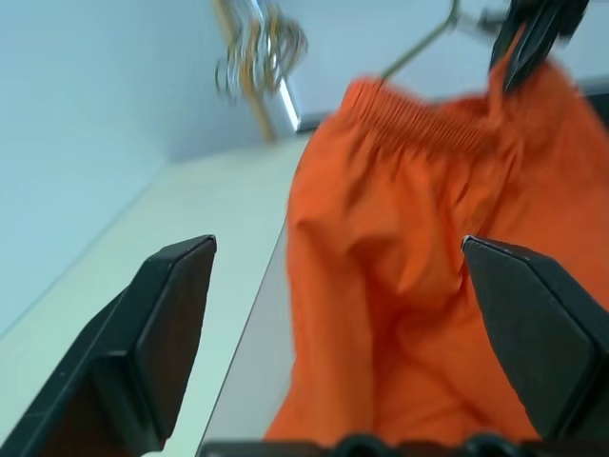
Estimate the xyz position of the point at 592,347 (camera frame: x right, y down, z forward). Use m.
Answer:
(0.048, 0.020, 0.062)

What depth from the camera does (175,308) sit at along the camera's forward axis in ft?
0.243

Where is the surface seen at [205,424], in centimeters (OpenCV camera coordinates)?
(-8.5, 16.7, 32.0)

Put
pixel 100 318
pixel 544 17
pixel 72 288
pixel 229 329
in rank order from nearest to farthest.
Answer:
1. pixel 100 318
2. pixel 544 17
3. pixel 229 329
4. pixel 72 288

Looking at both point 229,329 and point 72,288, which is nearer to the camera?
point 229,329

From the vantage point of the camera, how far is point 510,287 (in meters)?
0.084

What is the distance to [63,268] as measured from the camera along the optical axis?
0.605 metres

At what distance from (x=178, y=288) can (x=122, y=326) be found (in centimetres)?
1.4

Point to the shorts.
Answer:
(408, 286)

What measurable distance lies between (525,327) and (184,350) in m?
0.072

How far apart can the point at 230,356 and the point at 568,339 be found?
345 millimetres

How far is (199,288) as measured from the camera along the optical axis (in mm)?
91

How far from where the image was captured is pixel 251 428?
302mm

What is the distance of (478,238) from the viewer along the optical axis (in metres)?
0.103

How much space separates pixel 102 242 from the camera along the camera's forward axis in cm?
68.0

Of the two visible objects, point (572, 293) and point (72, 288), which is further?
point (72, 288)

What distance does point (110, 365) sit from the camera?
60 mm
